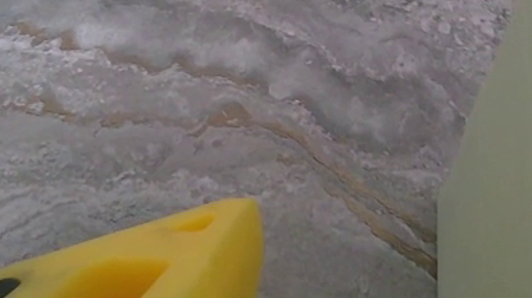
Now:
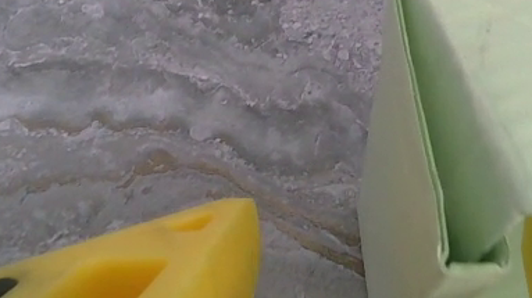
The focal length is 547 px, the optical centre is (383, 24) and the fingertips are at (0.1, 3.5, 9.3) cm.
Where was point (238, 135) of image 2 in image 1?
[318, 99]
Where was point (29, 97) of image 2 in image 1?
[117, 30]
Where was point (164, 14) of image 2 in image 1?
out of view
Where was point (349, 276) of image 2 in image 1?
[421, 276]
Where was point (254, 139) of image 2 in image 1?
[336, 106]
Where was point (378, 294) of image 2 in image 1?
out of view
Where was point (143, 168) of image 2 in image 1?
[217, 119]
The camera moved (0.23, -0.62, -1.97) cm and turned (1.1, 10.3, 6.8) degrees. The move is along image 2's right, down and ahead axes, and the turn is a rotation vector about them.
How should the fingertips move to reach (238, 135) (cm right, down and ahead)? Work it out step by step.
In image 1: (318, 99)
Lens distortion: small, but the shift is too small to rely on once the turn is undone
Depth by eye: about 16.2 cm
Right of the camera = (x - centre x) * depth / focal length = (238 - 383) * 16.2 / 547 = -4.3 cm
Down from the camera = (y - centre y) * depth / focal length = (135 - 24) * 16.2 / 547 = 3.3 cm
Offset = (right, down, depth) - fingertips = (-4.3, 3.3, 16.2) - (0.1, 3.5, 9.3) = (-4.4, -0.2, 6.9) cm
Would the fingertips close on that exact spot? no
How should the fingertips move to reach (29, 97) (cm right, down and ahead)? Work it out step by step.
In image 1: (117, 30)
Lens distortion: small
Corrected for the turn = (117, 30) rotated by (-1.1, -10.3, -6.8) degrees = (-14, 83)
Parallax in x = -14 - 29 = -43 px
Pixels from centre = -14 - 383 = -397 px
Depth = (focal length * move right - pixels from centre * move ahead) / parallax = (547 * 0.23 - (-397) * (-1.97)) / (-43) = (125.81 - 782.09) / (-43) = -656.28 / (-43) = 15.3 cm
Right of the camera = (x - centre x) * depth / focal length = (29 - 383) * 15.3 / 547 = -9.9 cm
Down from the camera = (y - centre y) * depth / focal length = (97 - 24) * 15.3 / 547 = 2.0 cm
Offset = (right, down, depth) - fingertips = (-9.9, 2.0, 15.3) - (0.1, 3.5, 9.3) = (-10.0, -1.5, 6.0) cm
Would the fingertips close on that exact spot? no
